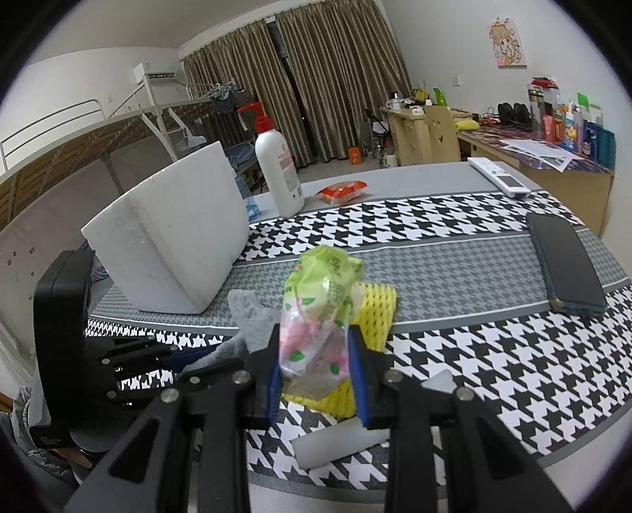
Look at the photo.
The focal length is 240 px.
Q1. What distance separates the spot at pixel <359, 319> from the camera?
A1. 18.0 centimetres

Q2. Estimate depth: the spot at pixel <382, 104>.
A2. 292.3 centimetres

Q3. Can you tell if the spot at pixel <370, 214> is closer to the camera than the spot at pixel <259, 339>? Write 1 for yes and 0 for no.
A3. 0

